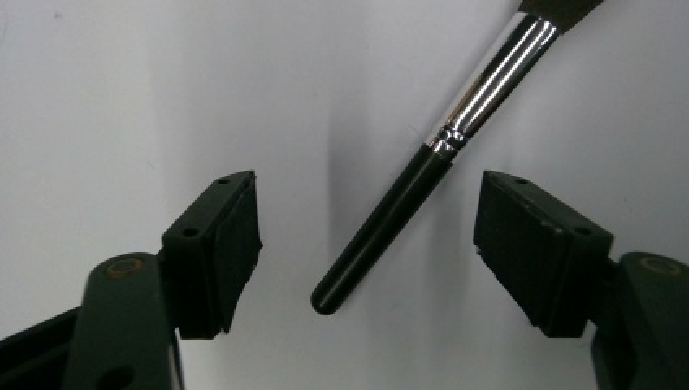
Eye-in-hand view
Working right-to-left across the frame, which of the silver ferrule and the black handle gets handled last, the black handle or the silver ferrule?
=> The black handle.
If a horizontal line sweeps down the photo from its top edge, which would it touch first, the black handle or the silver ferrule?
=> The silver ferrule.
Explaining to a person looking back at the camera: is the silver ferrule on their left or right relative to the black handle?
=> Left.
If y grows downward from the top of the photo, does the black handle have a bigger y than the silver ferrule?
=> Yes.
